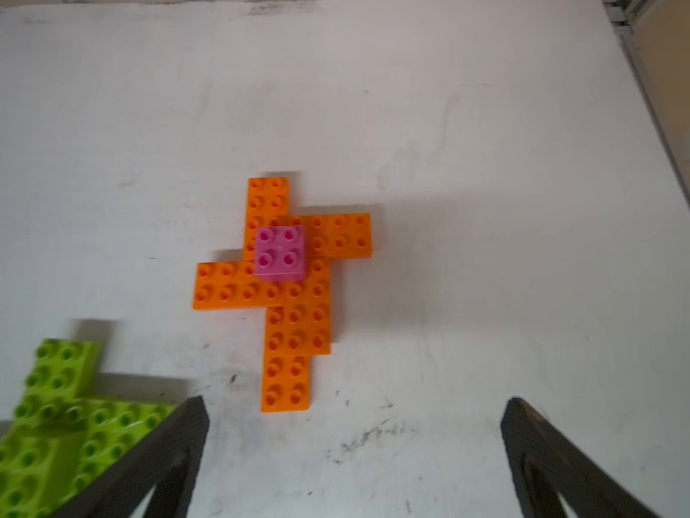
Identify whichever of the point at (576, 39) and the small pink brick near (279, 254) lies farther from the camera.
My answer is the point at (576, 39).
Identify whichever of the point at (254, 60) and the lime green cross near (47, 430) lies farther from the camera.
My answer is the point at (254, 60).
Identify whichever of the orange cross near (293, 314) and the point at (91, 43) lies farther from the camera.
My answer is the point at (91, 43).
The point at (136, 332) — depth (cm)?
22.5 cm, roughly.
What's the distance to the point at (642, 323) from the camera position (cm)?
That's 22.3 cm.
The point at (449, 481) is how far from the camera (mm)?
Its depth is about 194 mm.
